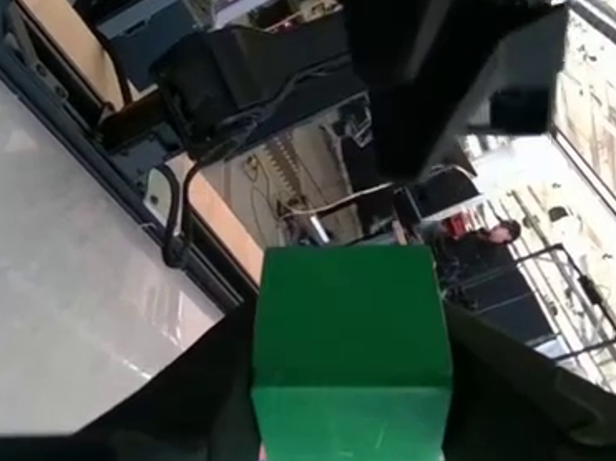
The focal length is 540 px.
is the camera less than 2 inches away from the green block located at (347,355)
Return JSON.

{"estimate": false}

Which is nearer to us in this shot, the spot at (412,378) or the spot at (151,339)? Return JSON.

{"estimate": "spot at (412,378)"}

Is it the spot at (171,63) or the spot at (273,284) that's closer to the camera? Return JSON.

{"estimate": "spot at (273,284)"}

